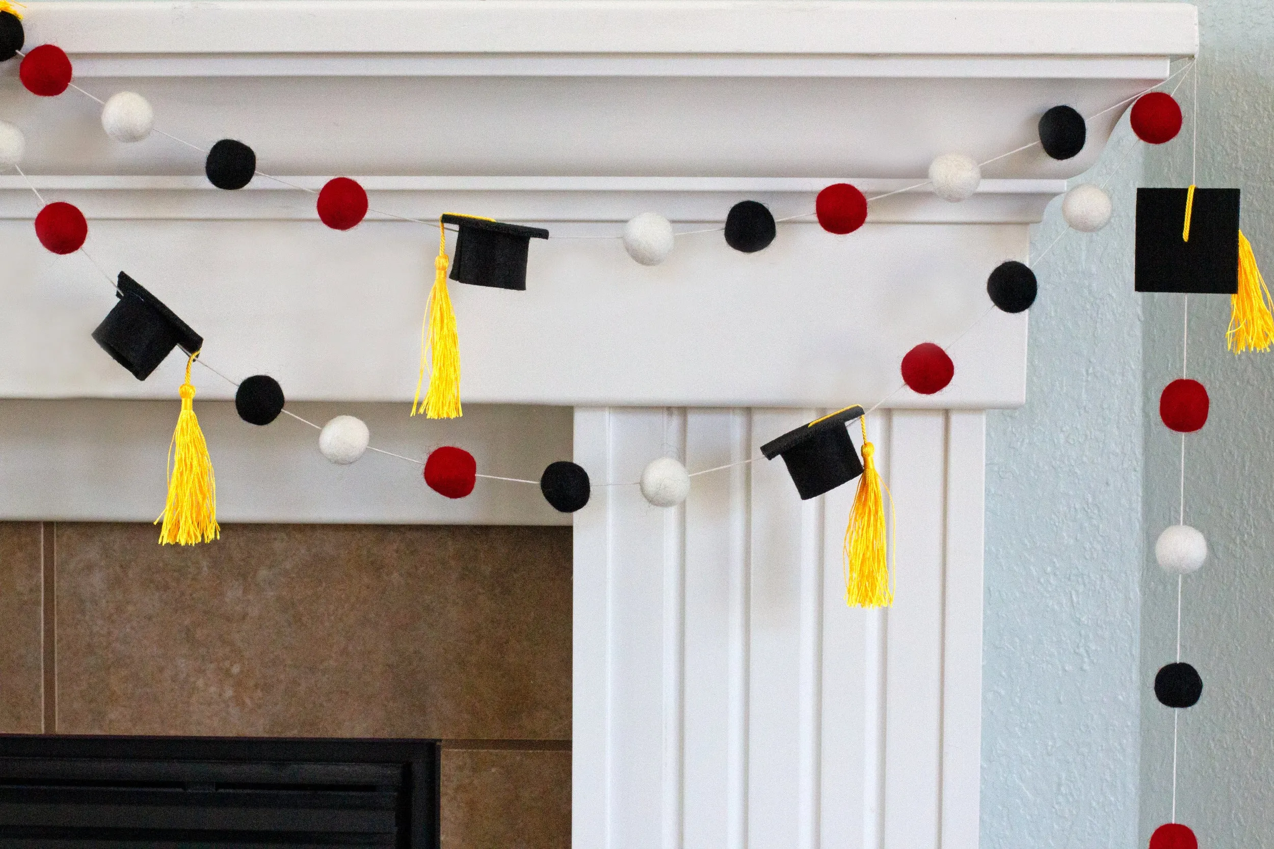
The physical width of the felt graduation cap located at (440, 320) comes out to 44 millimeters.
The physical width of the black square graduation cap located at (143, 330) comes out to 46 millimeters.
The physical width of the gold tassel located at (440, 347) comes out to 18 millimeters.
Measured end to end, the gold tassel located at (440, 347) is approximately 100 millimeters.
